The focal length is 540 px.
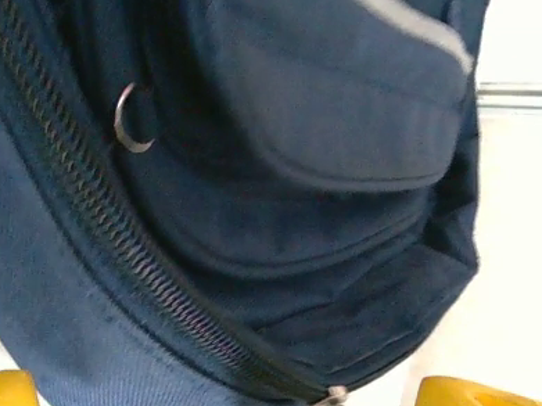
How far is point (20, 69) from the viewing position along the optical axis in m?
0.078

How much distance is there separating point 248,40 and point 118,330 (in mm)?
66

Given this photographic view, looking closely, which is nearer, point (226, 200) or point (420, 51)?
point (226, 200)

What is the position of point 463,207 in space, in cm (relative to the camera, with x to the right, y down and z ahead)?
(9.7, 0.3, 28.4)

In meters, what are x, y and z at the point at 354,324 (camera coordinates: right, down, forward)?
(0.027, 0.040, 0.180)

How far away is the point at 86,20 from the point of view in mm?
101

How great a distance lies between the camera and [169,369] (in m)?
0.108

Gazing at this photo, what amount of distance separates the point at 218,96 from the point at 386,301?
0.113m

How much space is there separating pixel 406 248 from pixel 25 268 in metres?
0.172

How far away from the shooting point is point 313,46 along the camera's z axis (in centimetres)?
14.2

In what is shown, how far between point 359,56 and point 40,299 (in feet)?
0.372

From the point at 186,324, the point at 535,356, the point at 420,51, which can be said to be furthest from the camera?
the point at 535,356

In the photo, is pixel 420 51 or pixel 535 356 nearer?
pixel 420 51

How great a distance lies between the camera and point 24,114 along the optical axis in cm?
8.0

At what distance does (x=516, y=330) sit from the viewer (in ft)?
2.269

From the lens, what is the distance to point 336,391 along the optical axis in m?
0.141

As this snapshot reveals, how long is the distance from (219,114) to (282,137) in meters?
0.018

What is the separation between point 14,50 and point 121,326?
0.170 ft

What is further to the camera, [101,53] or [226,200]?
[226,200]

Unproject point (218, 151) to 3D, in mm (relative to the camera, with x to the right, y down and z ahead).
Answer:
(-13, -12, 131)

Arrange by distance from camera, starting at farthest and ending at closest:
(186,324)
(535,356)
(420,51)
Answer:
(535,356), (420,51), (186,324)

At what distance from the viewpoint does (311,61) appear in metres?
0.143

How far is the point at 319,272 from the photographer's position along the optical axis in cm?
18.2
